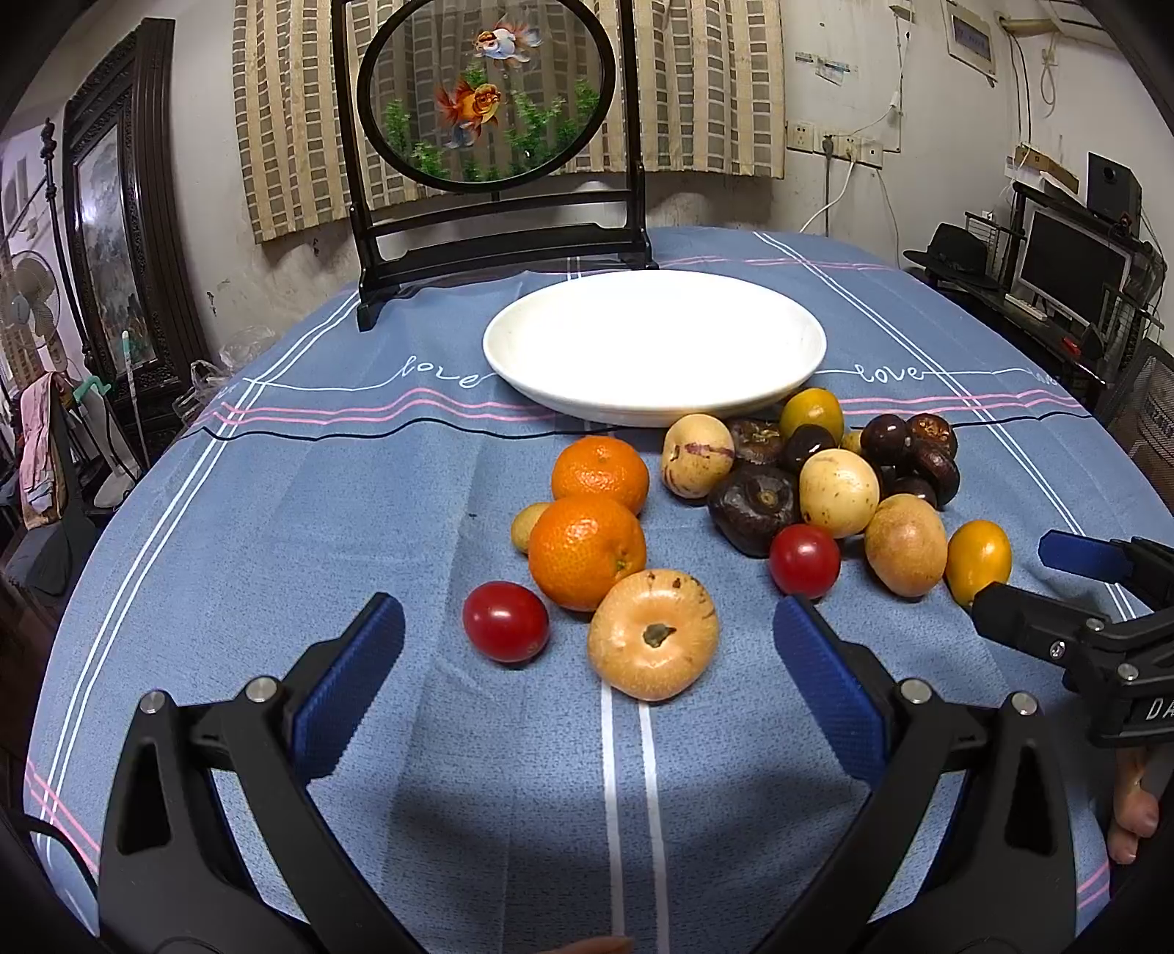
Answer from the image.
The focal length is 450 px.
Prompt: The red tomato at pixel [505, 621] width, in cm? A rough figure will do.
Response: About 3 cm across.

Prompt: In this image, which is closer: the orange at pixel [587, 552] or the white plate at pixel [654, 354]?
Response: The nearer one is the orange.

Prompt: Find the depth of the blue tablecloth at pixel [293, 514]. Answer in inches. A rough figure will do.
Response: The blue tablecloth at pixel [293, 514] sits about 9 in away.

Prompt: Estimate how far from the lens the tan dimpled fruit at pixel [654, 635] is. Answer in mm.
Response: 140 mm or so.

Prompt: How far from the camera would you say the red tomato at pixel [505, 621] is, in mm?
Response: I'd say 148 mm.

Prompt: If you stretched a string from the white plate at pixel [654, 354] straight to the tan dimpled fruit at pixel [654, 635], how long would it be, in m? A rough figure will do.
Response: Just about 0.24 m.

